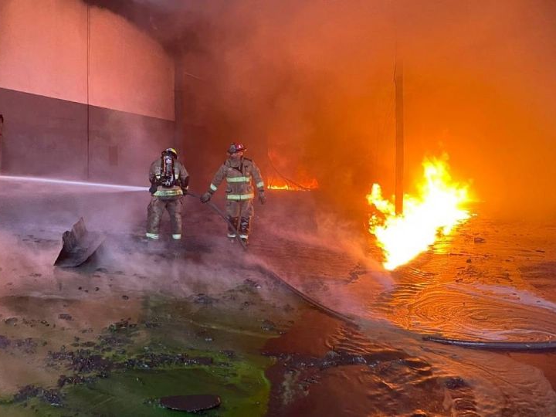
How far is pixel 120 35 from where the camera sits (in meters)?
12.0

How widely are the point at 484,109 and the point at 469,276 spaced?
16406 millimetres

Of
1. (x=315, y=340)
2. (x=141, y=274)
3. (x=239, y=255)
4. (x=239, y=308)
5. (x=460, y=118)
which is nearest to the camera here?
(x=315, y=340)

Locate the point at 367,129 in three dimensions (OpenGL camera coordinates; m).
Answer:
(3.22, 2.86, -18.48)

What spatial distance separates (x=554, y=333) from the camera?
470 centimetres

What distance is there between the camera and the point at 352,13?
12173 mm

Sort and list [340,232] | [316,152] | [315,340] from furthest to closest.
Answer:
[316,152]
[340,232]
[315,340]

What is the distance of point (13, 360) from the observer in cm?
343

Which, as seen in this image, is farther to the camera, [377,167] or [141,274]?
[377,167]

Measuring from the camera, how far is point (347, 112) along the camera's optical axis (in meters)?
17.9

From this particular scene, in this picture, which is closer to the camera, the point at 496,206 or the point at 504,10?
the point at 504,10

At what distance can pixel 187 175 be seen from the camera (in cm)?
761

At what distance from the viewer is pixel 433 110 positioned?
68.1 ft

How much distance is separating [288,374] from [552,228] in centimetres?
1080

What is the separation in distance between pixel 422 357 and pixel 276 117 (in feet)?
44.1

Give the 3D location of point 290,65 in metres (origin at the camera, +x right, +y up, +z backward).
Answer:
(0.36, 4.03, -14.38)

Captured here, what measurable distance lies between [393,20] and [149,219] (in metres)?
7.95

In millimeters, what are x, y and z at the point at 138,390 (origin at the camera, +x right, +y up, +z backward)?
(-873, -1138, -3189)

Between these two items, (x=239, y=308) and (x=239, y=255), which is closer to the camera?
(x=239, y=308)

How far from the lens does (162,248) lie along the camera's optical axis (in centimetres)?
757

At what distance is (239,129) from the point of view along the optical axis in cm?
1572

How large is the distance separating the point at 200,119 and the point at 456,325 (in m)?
11.4

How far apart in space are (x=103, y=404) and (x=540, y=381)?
2951 mm
